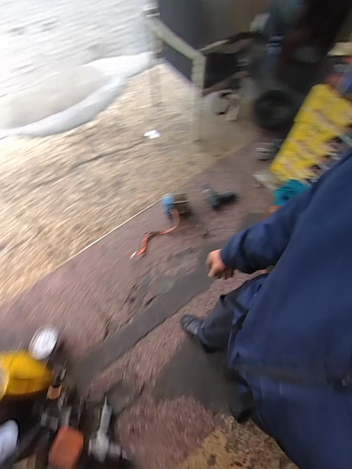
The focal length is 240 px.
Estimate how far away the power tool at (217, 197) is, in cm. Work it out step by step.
Edge pixels: (202, 191), (237, 199)
Actual size across the view ≈ 25.4 cm
Apparent size = √((237 − 202)² + (199 − 191)²) = 36 px
Depth = focal length × actual size ÷ apparent size = 240 × 25.4 ÷ 36 = 169.3 cm
